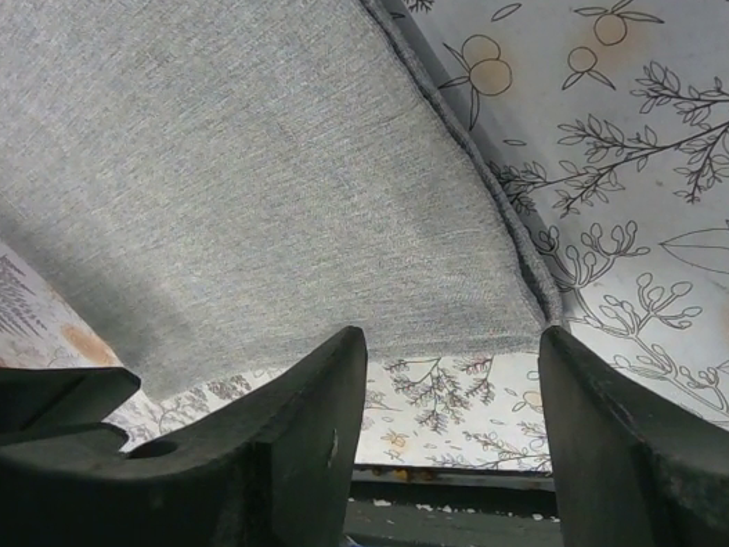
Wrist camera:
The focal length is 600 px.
Q1. Quick sanity check: point <490, 180> more than 80 mm out from the camera?
A1. Yes.

Q2. Tell me the distance between the camera and point <86, 391>. Report lengths in millimetres. Just the number.
A2. 297

Q3. How far from the camera would you say point <714, 64> is? Report lengths in millimetres. Just the number.
A3. 109

Q4. Tell me which of point <685, 465> and point <726, 20> is more distant from the lens.
A4. point <726, 20>

Q5. Under 200 mm from the camera, point <230, 441>?
A5. Yes.

Q6. what depth is point <583, 409> at
Report lengths in millimetres. Just the number.
A6. 95

